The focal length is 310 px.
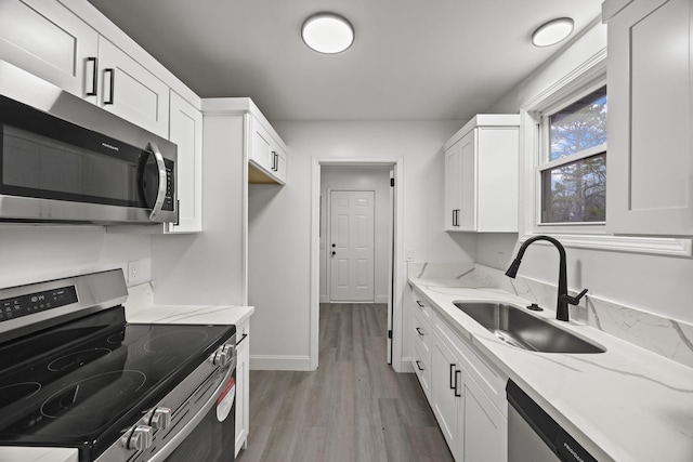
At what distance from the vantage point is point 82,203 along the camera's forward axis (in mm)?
1017

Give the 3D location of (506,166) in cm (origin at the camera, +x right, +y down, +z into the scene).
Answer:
(117, -48, 225)

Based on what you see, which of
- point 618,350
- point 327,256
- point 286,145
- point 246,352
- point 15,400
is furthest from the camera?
point 327,256

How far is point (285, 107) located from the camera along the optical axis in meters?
2.71

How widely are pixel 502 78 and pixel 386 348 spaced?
2846 millimetres

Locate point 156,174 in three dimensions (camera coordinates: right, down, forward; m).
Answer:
(-0.83, -0.25, 1.34)

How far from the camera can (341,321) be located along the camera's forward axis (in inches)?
178

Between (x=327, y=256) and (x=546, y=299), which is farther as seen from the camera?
(x=327, y=256)

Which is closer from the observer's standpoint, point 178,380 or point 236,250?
point 178,380

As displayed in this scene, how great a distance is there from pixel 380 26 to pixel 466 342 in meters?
1.69

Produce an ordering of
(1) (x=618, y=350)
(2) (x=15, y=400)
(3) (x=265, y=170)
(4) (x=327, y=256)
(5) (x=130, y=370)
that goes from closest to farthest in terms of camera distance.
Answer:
(2) (x=15, y=400) < (5) (x=130, y=370) < (1) (x=618, y=350) < (3) (x=265, y=170) < (4) (x=327, y=256)

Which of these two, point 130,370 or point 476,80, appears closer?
point 130,370

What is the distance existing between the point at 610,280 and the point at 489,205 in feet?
3.07

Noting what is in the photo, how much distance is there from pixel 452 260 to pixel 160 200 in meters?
2.50

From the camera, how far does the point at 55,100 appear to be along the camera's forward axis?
924mm

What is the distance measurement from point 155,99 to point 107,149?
19.1 inches

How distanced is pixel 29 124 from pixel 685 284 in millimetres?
2189

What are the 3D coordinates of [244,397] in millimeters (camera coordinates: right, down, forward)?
(-608, 991, 1817)

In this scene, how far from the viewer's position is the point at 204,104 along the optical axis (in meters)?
1.85

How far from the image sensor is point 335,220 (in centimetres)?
555

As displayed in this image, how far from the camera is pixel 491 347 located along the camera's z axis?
4.07 ft

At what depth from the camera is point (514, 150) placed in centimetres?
224

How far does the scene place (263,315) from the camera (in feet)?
9.93
